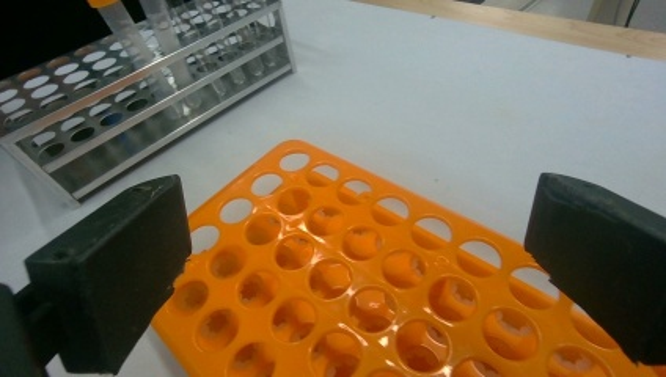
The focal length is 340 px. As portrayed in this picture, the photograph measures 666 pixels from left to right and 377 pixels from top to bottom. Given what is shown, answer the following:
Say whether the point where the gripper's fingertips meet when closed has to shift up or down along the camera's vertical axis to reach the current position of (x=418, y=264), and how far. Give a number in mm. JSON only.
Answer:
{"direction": "down", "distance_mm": 27}

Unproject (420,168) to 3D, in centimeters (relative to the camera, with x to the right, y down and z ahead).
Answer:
(6.3, -1.4, 24.8)

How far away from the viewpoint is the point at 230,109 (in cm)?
33.6

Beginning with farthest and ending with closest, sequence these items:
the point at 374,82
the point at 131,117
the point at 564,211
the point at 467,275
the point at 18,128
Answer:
the point at 374,82 → the point at 131,117 → the point at 18,128 → the point at 467,275 → the point at 564,211

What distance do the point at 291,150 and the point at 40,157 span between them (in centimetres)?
19.1

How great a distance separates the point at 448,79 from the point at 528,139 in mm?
101

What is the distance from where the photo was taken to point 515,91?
29.4 cm

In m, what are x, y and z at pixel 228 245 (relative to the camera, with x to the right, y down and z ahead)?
(-0.050, 0.028, 0.166)

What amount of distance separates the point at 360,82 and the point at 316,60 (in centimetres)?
7.3

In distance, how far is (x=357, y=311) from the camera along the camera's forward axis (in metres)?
0.137

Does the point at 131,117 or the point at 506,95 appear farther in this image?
the point at 506,95

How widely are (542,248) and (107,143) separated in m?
0.307

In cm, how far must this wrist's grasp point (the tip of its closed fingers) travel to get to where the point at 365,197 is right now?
6.2

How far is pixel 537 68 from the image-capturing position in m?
0.313

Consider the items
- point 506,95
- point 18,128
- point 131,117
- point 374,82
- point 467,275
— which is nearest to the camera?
point 467,275

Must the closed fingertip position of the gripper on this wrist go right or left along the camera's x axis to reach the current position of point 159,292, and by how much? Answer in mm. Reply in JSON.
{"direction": "left", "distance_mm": 47}

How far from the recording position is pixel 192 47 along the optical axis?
28.0 cm

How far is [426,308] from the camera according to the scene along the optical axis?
0.131 metres

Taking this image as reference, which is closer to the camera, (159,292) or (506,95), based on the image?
(159,292)

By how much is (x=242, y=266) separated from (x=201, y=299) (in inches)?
0.89

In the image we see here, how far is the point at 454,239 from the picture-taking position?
5.91 inches

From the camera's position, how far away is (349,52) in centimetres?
38.1

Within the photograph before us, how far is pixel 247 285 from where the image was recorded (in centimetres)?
15.4

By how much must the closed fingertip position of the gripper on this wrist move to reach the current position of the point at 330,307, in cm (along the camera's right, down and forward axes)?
(-1.0, 4.1, 2.5)

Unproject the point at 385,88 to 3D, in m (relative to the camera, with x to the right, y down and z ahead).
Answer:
(0.050, -0.094, 0.324)

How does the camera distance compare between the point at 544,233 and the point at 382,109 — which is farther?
the point at 382,109

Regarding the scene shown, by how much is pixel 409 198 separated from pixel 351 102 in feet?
0.559
